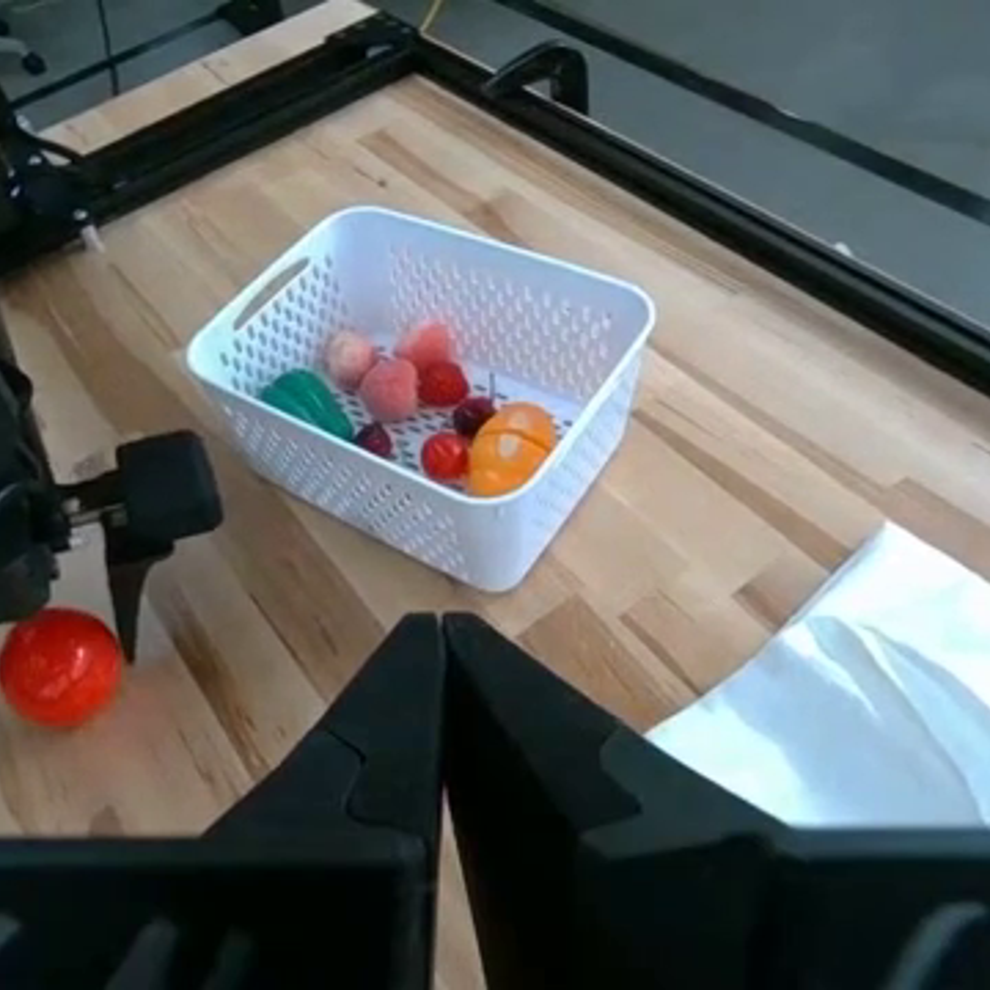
(1) Before the grasp: does the red ball at pixel 61,647 fit within a 2 centimetres grip aperture? (yes/no)
Solution: No
(2) please estimate depth for the red ball at pixel 61,647
Solution: About 39.0 centimetres.
(3) What's the camera's distance to the white cloth?
Solution: Roughly 32.6 centimetres.
